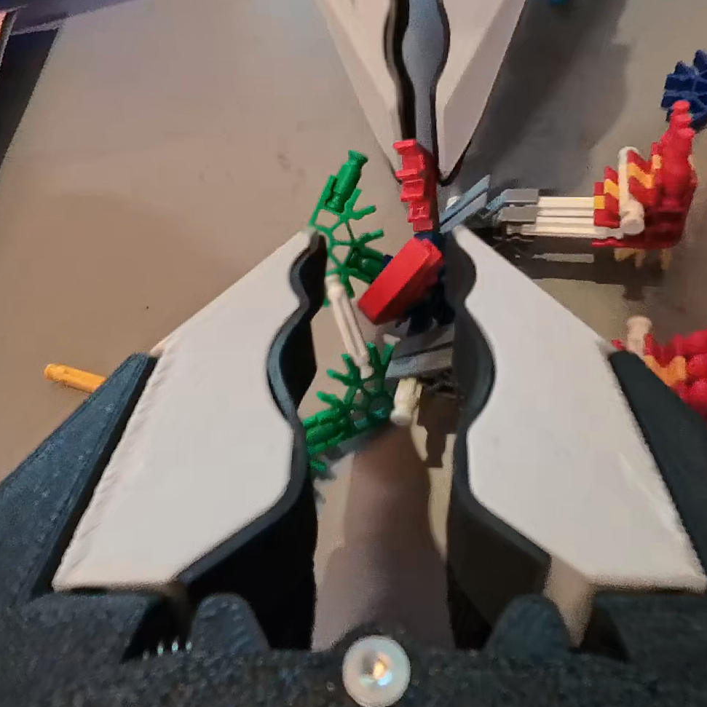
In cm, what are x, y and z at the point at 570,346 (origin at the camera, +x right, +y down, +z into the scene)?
(3.6, -0.2, 9.3)

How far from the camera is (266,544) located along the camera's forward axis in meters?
0.071

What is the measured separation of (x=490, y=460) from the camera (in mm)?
76

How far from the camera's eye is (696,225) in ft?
0.582

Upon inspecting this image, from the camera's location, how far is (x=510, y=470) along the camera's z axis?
0.247ft

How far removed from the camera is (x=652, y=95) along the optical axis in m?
0.194

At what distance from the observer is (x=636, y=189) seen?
0.149 meters

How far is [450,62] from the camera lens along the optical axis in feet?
0.493

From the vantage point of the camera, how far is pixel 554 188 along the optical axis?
19.5 cm

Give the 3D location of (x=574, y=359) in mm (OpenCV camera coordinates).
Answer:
(35, 0, 91)

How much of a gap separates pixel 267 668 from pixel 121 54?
0.303 metres

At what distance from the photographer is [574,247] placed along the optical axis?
186mm

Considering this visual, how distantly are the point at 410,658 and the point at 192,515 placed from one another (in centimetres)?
3.0

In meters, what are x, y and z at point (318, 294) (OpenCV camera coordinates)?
(-0.007, -0.013, 0.125)
